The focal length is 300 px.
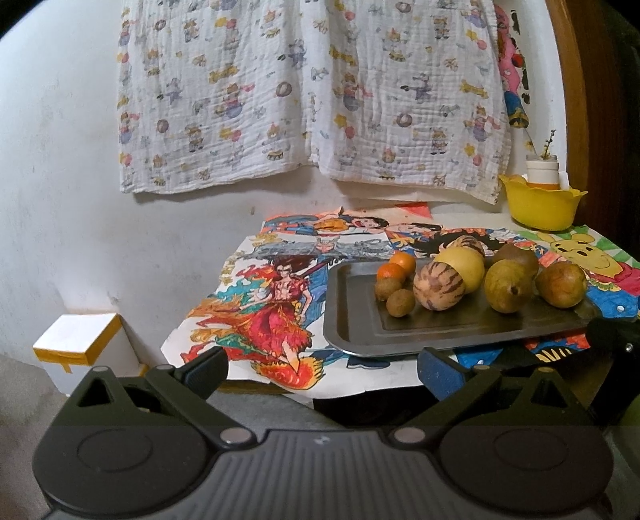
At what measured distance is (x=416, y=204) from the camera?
25.72 inches

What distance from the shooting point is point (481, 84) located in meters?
0.489

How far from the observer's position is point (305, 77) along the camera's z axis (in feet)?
1.699

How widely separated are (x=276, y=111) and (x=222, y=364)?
0.578m

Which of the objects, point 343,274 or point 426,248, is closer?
point 343,274

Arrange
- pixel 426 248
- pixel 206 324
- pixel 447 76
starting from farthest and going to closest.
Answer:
pixel 447 76 → pixel 426 248 → pixel 206 324

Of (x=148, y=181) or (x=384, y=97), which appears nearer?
(x=384, y=97)

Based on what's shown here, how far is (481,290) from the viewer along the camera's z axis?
1.022 ft

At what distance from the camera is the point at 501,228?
1.715 feet

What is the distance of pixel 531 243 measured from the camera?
41.7 cm

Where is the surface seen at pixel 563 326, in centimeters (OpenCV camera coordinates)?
(23.0, 4.7, 21.2)

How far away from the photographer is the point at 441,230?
0.531m

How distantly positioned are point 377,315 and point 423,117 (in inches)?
19.36

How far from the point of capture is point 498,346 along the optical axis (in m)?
0.219

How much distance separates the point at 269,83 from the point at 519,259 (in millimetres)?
570

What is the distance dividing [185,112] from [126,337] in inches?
29.68

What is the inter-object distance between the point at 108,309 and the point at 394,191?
96.2 centimetres

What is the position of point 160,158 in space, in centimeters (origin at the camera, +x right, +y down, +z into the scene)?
(-39.7, -28.8, 60.0)

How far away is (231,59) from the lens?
0.510m

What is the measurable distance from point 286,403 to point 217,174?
57.4cm

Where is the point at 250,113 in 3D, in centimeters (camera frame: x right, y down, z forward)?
(-15.9, -35.7, 56.4)

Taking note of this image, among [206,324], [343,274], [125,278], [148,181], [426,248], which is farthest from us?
[125,278]

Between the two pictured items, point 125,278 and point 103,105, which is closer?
point 103,105
